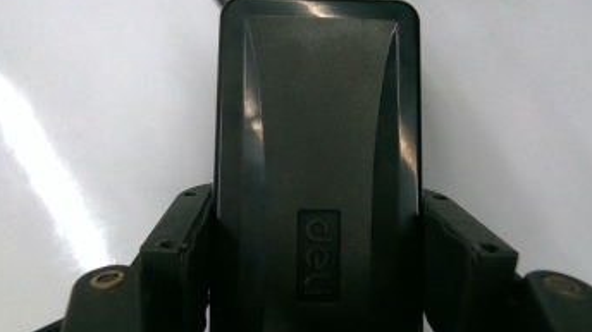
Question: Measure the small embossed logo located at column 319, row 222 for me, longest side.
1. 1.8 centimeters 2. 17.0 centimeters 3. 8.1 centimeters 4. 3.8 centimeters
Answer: 1. 1.8 centimeters

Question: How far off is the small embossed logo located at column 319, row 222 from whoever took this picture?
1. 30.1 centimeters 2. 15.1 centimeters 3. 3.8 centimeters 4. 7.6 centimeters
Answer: 4. 7.6 centimeters

